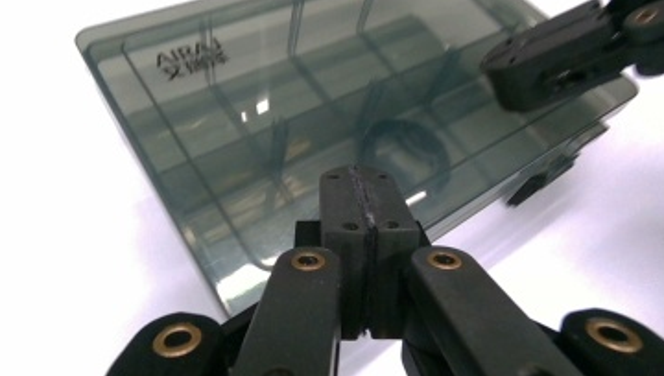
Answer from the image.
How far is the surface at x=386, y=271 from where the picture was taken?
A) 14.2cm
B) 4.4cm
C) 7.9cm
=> C
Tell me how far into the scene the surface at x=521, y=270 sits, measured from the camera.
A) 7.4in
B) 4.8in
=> A
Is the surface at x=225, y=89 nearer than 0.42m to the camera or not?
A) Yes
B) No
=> A
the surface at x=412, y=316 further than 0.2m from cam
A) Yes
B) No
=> B
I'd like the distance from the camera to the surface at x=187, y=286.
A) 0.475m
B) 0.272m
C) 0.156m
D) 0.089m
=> C
